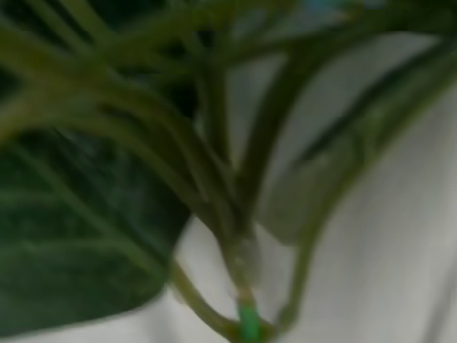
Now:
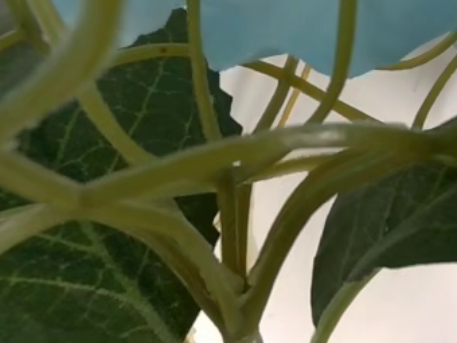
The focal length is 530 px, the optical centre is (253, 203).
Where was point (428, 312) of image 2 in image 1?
out of view
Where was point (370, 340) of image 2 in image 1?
out of view
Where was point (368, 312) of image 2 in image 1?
out of view
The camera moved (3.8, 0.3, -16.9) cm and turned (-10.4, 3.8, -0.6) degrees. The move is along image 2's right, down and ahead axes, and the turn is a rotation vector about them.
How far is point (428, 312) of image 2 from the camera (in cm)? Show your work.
Match in image 1: out of view, so can't triangulate
Depth ≈ 37.3 cm
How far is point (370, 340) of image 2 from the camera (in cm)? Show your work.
Match in image 1: out of view, so can't triangulate
Depth ≈ 37.0 cm
